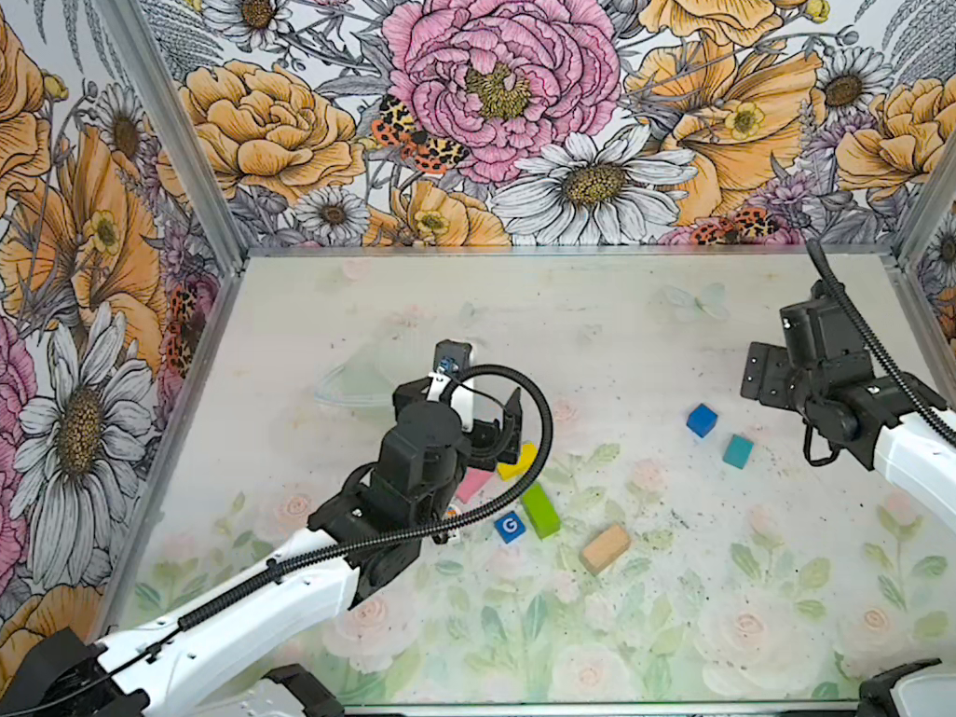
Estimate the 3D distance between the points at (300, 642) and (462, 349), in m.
0.427
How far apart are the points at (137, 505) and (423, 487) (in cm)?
59.7
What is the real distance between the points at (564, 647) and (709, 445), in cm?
34.2
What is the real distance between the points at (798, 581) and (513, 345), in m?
0.513
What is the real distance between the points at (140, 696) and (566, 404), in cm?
67.8
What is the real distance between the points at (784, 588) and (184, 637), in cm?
68.2
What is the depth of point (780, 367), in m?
0.784
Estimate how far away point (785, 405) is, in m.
0.785
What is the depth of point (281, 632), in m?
0.525
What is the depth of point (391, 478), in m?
0.609
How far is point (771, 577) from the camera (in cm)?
88.0
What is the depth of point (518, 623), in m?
0.843
